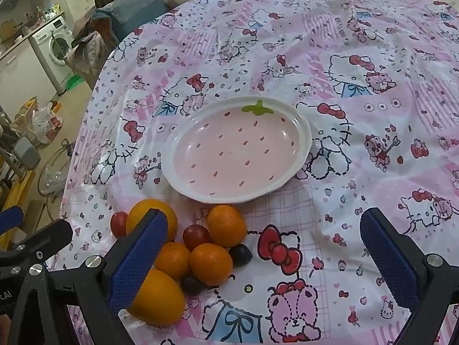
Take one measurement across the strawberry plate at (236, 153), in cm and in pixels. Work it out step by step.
Real span: about 19.6 cm
Edge pixels: (162, 170), (310, 130)
Span in the image = sqrt((310 - 162)^2 + (170 - 130)^2) = 153 px
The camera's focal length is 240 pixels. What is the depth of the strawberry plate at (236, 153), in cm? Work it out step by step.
Distance = focal length * real span / span in the image = 240 * 19.6 / 153 = 30.7 cm
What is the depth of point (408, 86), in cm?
33.1
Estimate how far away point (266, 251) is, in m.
0.23
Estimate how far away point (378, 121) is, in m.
0.31
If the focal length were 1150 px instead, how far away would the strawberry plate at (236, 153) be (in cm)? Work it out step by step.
Distance = focal length * real span / span in the image = 1150 * 19.6 / 153 = 147.3 cm
